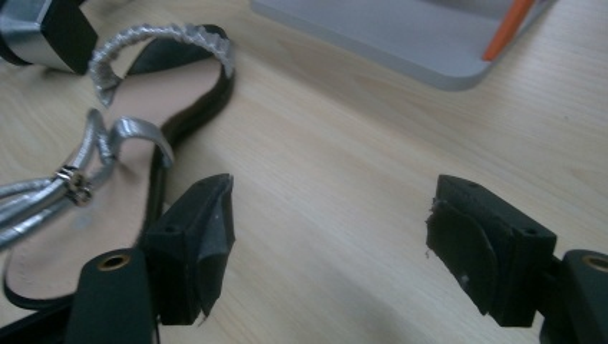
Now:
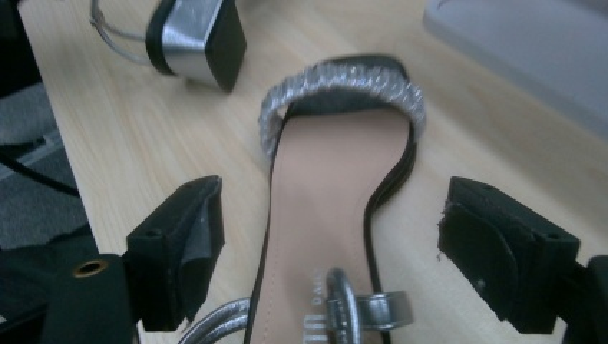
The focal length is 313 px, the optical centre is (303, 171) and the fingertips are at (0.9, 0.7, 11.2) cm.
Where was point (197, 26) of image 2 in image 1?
[30, 11]
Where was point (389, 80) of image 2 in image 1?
[188, 27]
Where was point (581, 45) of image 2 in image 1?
out of view
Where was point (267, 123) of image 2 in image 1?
[97, 75]
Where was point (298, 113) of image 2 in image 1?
[136, 73]
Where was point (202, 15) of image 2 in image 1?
[37, 2]
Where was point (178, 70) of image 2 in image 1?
[27, 58]
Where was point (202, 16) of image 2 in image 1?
[36, 3]
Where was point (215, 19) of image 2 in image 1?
[50, 4]
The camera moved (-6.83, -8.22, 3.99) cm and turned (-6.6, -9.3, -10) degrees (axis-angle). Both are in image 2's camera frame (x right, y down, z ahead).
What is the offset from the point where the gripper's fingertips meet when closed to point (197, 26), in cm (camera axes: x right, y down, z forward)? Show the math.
In image 1: (30, 11)
Lens distortion: small
With the camera's turn undone = (30, 11) rotated by (6.6, 9.3, 10) degrees = (125, -56)
Disparity in y = -56 - 26 = -82 px
Pixels from centre = -56 - 171 = -227 px
Depth = (focal length · move down - pixels from centre · move ahead) / disparity = (313 · (-8.22) - (-227) · 3.99) / (-82) = (-2572.86 - (-905.73)) / (-82) = -1667.13 / (-82) = 20.3 cm
Right of the camera ≈ -6.9 cm
Down from the camera ≈ -9.5 cm
Offset = (right, down, depth) - fingertips = (-6.9, -9.5, 20.3) - (0.9, 0.7, 11.2) = (-7.8, -10.2, 9.1) cm
If I closed now, would that point be between the fingertips? no
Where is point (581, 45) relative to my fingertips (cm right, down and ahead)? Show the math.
In image 1: out of view, so can't triangulate
Depth by eye ≈ 18.6 cm
Right of the camera ≈ 16.7 cm
Down from the camera ≈ -7.6 cm
Offset = (right, down, depth) - fingertips = (16.7, -7.6, 18.6) - (0.9, 0.7, 11.2) = (15.8, -8.3, 7.4) cm
If I closed now, would that point be between the fingertips? no
